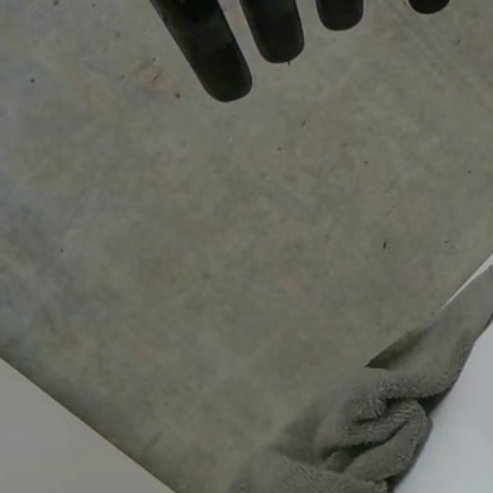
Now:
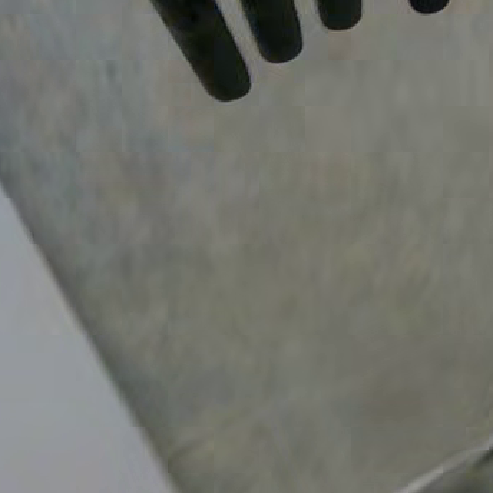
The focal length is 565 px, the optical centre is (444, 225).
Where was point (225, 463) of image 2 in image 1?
[190, 441]
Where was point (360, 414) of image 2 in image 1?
[283, 370]
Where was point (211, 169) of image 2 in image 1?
[84, 219]
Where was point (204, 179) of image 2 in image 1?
[81, 229]
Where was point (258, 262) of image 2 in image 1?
[153, 280]
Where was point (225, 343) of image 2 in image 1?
[152, 351]
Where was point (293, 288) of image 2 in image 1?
[189, 290]
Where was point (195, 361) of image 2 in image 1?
[134, 373]
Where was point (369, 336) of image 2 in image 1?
[266, 307]
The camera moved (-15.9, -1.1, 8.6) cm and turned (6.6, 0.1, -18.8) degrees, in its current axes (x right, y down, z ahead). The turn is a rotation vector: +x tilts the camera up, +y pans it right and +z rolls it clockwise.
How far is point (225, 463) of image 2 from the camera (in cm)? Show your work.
Match in image 1: (190, 441)
Lens distortion: small
With the camera's turn undone = (190, 441) rotated by (-6.6, -0.1, 18.8) degrees = (108, 418)
Parallax in x = 108 − 225 = -117 px
Pixels from centre = 108 − 444 = -336 px
Depth = (focal length × move right − pixels from centre × move ahead) / parallax = (565 × (-15.9) − (-336) × 8.6) / (-117) = (-8983.5 − (-2889.6)) / (-117) = -6093.9 / (-117) = 52.1 cm
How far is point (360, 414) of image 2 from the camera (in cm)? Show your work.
Match in image 1: (283, 370)
Lens distortion: small
With the camera's turn undone = (283, 370) rotated by (-6.6, -0.1, 18.8) degrees = (227, 378)
Parallax in x = 227 − 360 = -133 px
Pixels from centre = 227 − 444 = -217 px
Depth = (focal length × move right − pixels from centre × move ahead) / parallax = (565 × (-15.9) − (-217) × 8.6) / (-133) = (-8983.5 − (-1866.2)) / (-133) = -7117.3 / (-133) = 53.5 cm
